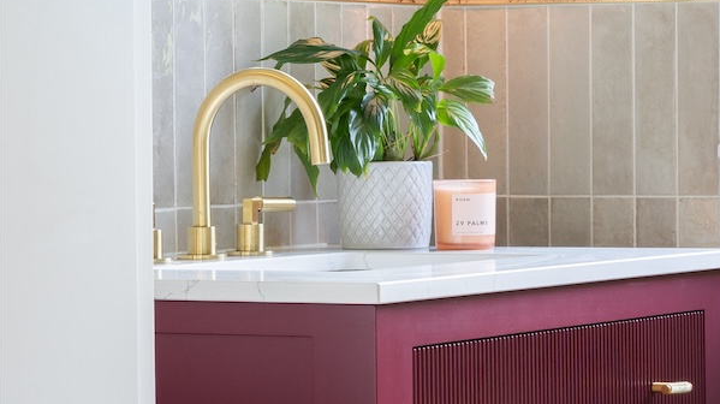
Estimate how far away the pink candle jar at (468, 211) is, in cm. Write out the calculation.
Edge pixels: (464, 179), (464, 249)
Actual span ≈ 9.2 cm
Span in the image = 249 - 179 = 70 px
Focal length ≈ 2090 px
Depth = focal length · actual span / span in the image = 2090 · 9.2 / 70 = 274.7 cm
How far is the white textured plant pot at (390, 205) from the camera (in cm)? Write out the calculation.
Edge pixels: (338, 205), (432, 205)
Actual span ≈ 12.3 cm
Span in the image = 432 - 338 = 94 px
Depth = focal length · actual span / span in the image = 2090 · 12.3 / 94 = 273.5 cm
